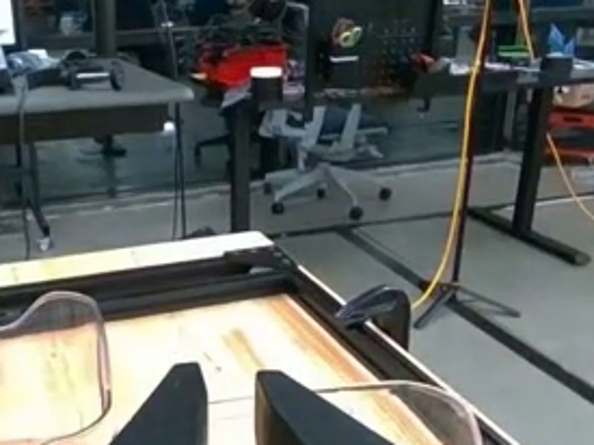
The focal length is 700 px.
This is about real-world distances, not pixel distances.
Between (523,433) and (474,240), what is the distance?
150.3cm

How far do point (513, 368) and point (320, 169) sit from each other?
1.58 m

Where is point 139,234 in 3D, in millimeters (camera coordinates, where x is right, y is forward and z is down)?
(-746, 3214, 56)

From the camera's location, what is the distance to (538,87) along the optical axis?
2.96m

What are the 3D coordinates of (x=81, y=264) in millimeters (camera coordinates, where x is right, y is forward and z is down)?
(-243, 755, 47)

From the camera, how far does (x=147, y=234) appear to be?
321.7 cm

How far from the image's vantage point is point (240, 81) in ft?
8.35

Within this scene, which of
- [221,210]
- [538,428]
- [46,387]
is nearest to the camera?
[46,387]

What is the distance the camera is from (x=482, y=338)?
98.51 inches

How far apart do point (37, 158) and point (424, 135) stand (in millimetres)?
2116

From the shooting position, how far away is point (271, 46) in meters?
2.73

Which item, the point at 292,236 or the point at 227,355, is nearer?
the point at 227,355

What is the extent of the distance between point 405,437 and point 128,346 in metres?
0.25

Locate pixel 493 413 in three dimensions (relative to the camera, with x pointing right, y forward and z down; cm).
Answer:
(54.9, 207.6, 55.1)

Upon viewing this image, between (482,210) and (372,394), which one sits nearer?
(372,394)

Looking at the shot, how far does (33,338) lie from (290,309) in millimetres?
245

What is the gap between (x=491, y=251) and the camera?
3.26m

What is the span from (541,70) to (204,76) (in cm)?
130.1

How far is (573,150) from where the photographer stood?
15.051 ft

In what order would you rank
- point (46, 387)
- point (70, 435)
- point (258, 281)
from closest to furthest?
point (70, 435) → point (46, 387) → point (258, 281)

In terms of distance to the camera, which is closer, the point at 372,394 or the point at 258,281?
the point at 372,394

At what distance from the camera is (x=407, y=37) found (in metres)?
2.44

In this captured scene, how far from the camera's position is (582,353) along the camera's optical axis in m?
2.43
